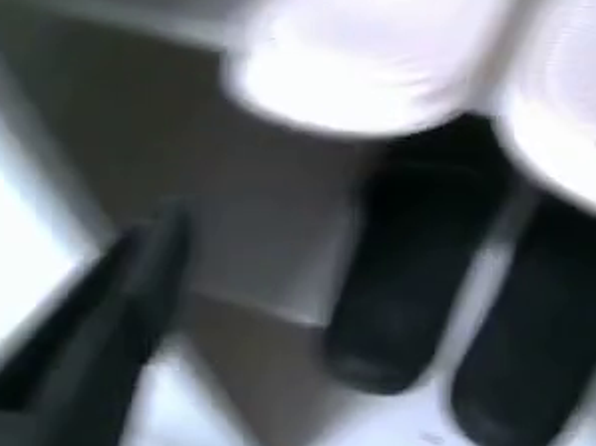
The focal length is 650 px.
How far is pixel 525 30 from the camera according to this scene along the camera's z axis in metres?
0.19

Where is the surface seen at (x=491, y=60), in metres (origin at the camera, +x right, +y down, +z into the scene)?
(0.056, -0.047, 0.184)

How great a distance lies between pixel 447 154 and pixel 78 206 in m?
0.25

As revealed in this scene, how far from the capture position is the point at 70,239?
0.28m

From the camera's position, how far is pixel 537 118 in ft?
0.53

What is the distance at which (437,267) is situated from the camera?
1.336ft

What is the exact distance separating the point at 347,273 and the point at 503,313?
100mm

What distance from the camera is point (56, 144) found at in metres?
0.24

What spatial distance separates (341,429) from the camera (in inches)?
24.23

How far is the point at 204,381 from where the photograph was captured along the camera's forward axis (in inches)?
16.60

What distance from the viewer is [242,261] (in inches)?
17.53

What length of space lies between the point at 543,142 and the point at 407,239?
0.26 m

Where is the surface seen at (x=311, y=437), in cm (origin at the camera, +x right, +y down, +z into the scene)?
(1.5, 20.2, 61.4)

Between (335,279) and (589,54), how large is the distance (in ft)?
0.89

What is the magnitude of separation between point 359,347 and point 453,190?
12.0 cm

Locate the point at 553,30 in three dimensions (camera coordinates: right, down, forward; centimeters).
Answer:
(7.1, -5.3, 17.5)

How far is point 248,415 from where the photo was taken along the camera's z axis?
1.634 feet
